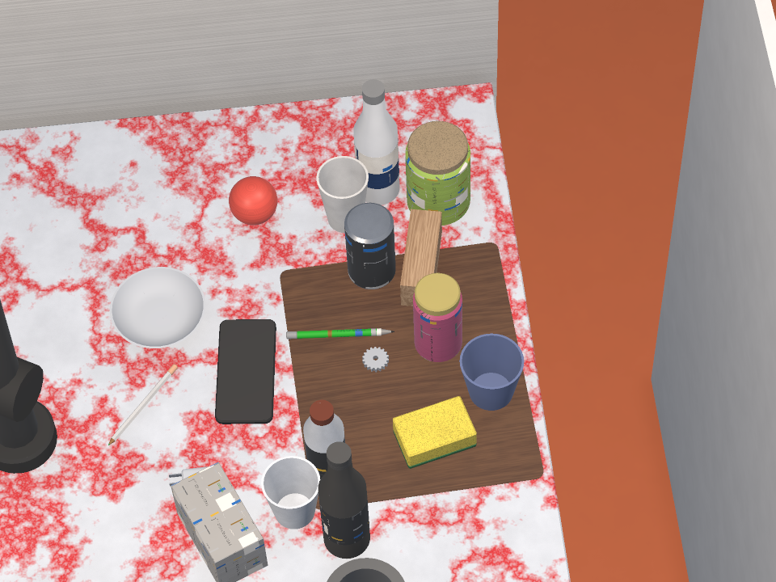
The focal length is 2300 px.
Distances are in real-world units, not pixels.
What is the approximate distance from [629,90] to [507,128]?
0.840 ft

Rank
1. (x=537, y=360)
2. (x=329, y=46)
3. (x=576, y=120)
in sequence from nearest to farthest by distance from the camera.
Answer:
(x=329, y=46) → (x=537, y=360) → (x=576, y=120)

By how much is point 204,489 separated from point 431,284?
0.40 metres

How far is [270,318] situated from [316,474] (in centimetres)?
30.1

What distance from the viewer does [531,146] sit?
442.3 cm

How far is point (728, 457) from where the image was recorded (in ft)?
11.19

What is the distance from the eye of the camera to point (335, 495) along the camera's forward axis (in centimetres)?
279.9

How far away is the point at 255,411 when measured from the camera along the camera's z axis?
9.968 ft

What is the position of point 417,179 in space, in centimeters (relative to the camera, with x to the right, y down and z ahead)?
(4.0, -15.1, 311.2)

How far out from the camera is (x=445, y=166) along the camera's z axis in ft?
10.11

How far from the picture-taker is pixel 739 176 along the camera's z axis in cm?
310.6

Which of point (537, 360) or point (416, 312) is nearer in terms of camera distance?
point (416, 312)

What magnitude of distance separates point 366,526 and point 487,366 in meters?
0.30

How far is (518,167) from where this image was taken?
14.429 feet

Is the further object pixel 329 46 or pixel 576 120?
pixel 576 120

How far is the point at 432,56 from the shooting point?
129.66 inches

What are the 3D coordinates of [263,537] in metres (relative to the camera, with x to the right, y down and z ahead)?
(-0.156, 0.308, 2.861)
